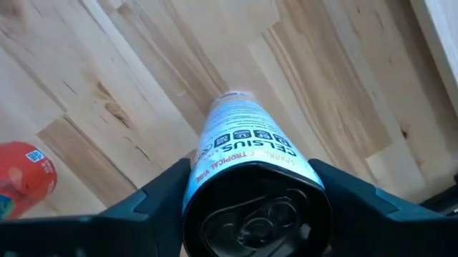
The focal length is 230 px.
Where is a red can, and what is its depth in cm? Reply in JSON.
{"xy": [27, 171], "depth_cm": 20.6}
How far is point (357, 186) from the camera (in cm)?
7.5
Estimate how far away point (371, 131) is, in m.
0.242
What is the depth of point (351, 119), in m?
0.238
